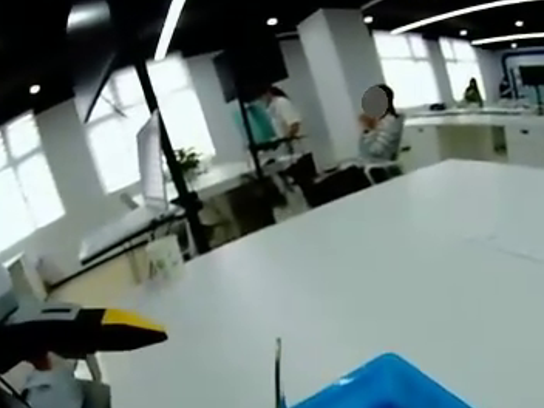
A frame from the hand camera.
**Question:** depth of the spot at pixel column 314, row 229
**Answer:** 0.707 metres

**Question:** depth of the spot at pixel column 379, row 187
**Answer:** 0.904 metres

**Question:** depth of the spot at pixel column 200, row 380
**Answer:** 0.316 metres

**Question:** depth of the spot at pixel column 465, row 150
**Answer:** 2.775 metres

**Question:** depth of the spot at pixel column 462, row 190
**Answer:** 0.706 metres

**Question:** depth of the spot at pixel column 295, row 354
**Answer:** 0.325 metres

**Question:** Straight-line distance, the spot at pixel column 295, row 354 to the spot at pixel column 379, row 187?
**Answer:** 0.679 metres

